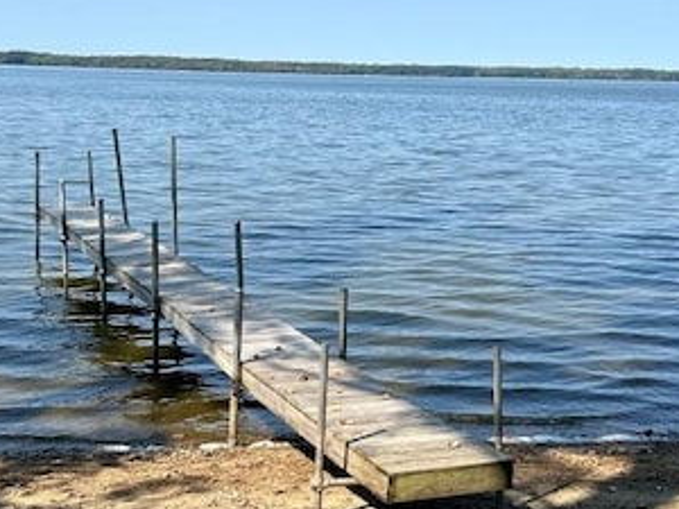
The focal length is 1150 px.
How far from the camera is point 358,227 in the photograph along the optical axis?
30035 mm

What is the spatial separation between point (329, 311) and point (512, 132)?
62.1 meters

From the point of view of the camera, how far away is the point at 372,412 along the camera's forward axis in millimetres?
10067

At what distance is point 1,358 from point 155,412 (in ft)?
11.4

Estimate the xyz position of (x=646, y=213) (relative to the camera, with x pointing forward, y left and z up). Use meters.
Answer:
(34.36, -9.04, 1.18)

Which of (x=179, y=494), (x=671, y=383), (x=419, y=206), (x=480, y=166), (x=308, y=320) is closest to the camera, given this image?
(x=179, y=494)

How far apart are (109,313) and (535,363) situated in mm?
7909

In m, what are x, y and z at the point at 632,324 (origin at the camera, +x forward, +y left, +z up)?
(18.92, -4.79, -1.16)

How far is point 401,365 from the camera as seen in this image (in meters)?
16.2

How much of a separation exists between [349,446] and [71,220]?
52.1ft

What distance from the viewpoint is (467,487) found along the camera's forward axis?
28.4 ft

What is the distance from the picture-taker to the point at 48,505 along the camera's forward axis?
943 centimetres

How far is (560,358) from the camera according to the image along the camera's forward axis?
54.7ft

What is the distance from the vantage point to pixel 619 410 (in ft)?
46.9

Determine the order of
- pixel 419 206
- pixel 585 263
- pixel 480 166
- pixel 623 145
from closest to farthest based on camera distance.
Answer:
pixel 585 263
pixel 419 206
pixel 480 166
pixel 623 145

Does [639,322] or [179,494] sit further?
[639,322]

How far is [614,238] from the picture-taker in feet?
95.6

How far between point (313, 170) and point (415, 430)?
36.2 m

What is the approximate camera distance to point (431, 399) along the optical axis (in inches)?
575

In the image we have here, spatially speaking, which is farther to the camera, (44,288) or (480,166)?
(480,166)

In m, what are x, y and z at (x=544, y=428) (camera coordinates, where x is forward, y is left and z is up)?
(13.40, -2.39, -2.04)

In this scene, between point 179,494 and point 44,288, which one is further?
point 44,288

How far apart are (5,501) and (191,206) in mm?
24425
